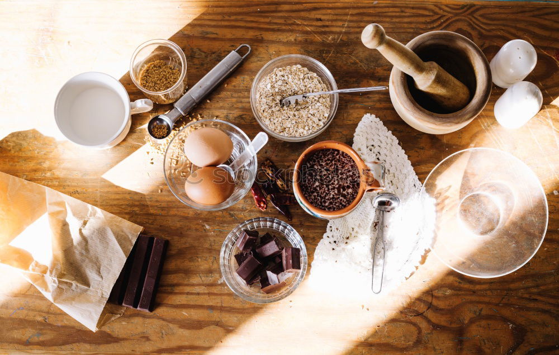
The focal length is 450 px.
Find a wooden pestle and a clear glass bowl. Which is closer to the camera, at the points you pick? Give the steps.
Wooden pestle: pixel (418, 69), depth ≈ 47.4 cm
Clear glass bowl: pixel (486, 212), depth ≈ 54.4 cm
Comparison: 47.4 < 54.4
Answer: wooden pestle
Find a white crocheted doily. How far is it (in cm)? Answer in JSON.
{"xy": [361, 228], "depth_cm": 56.6}
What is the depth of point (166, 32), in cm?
58.5
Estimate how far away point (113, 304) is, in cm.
55.2
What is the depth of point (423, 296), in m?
0.566
